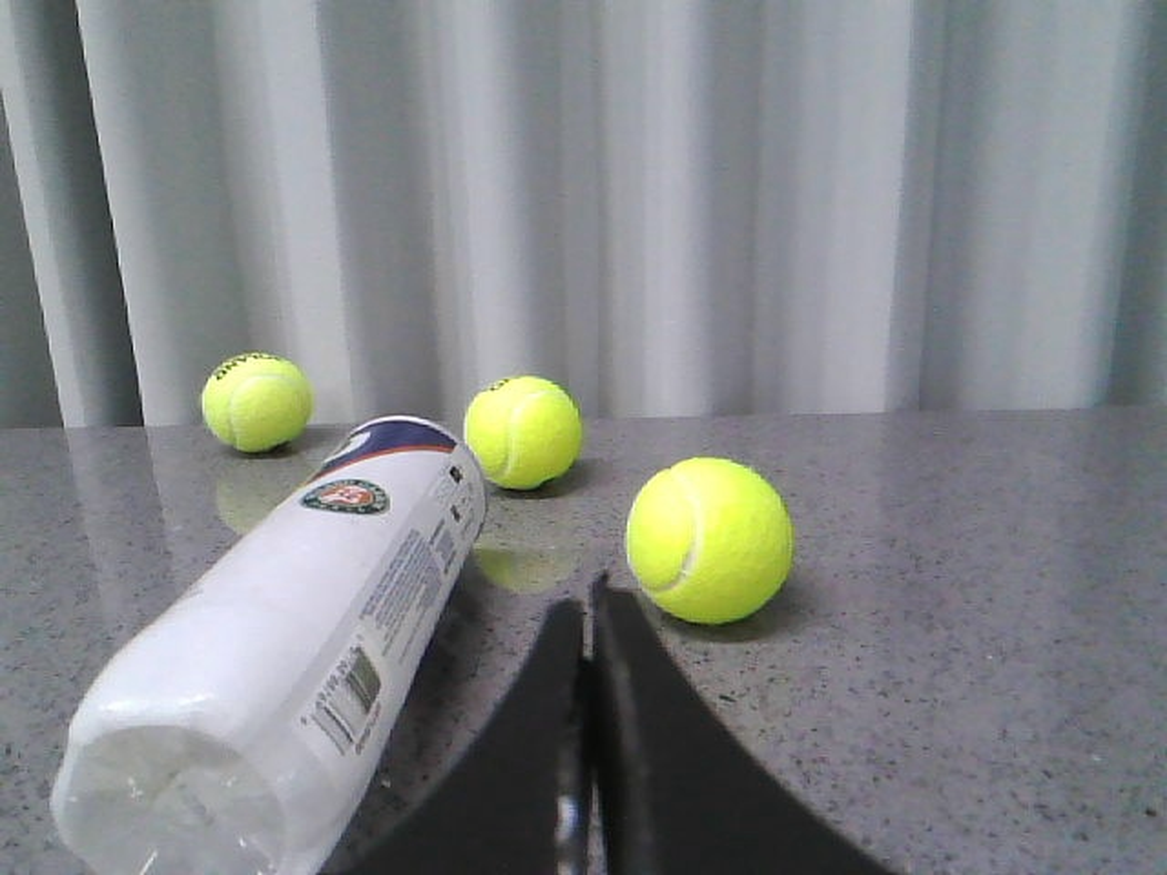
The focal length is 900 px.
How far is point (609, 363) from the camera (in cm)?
68.4
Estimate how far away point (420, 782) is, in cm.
27.2
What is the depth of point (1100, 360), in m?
0.646
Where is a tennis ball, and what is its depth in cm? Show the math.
Pixel: (712, 529)
Opposite edges: (649, 481), (766, 598)
Size in the image = √((766 − 649)² + (598 − 481)²) = 165 px
Real size ≈ 6.4 cm
Distance from the camera = focal length × real size / size in the image = 900 × 6.4 / 165 = 34.9 cm
